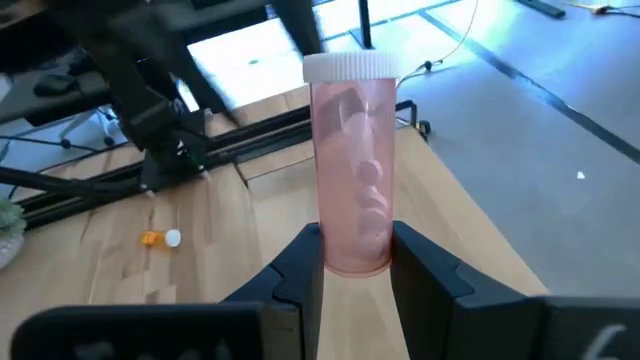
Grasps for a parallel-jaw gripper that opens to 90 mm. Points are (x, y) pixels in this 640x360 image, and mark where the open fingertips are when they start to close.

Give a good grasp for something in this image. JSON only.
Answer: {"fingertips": [[166, 252], [183, 228]]}

